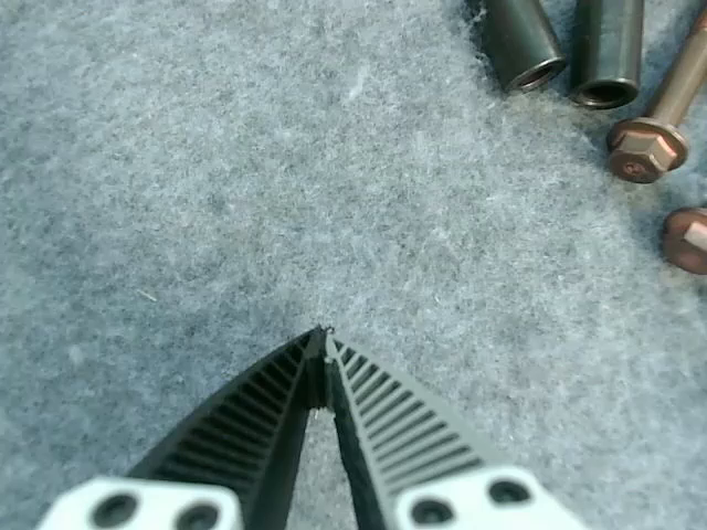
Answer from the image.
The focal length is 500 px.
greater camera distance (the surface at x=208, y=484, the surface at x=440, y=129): the surface at x=440, y=129
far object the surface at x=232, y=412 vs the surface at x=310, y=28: the surface at x=310, y=28
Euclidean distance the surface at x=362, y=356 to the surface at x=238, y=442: 3.3 cm
